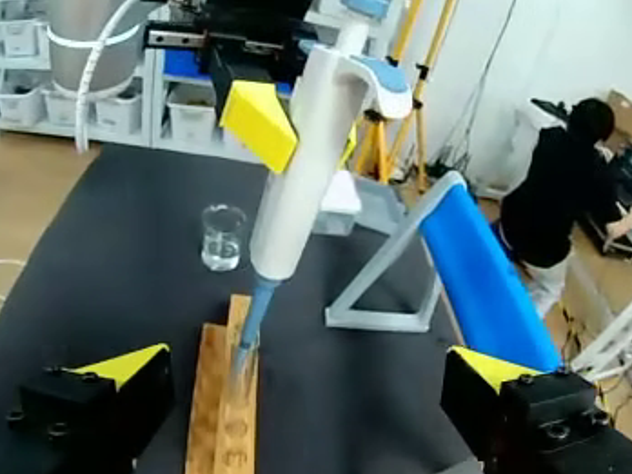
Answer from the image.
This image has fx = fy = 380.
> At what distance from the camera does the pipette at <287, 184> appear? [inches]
Roughly 6.7 inches
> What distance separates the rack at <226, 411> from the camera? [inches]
Roughly 13.1 inches
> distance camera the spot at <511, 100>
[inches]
Roughly 96.0 inches
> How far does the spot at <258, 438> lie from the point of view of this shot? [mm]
Roughly 397 millimetres
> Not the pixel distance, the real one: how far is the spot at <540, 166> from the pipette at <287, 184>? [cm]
Roughly 155.9 centimetres
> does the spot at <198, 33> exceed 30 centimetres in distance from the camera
No
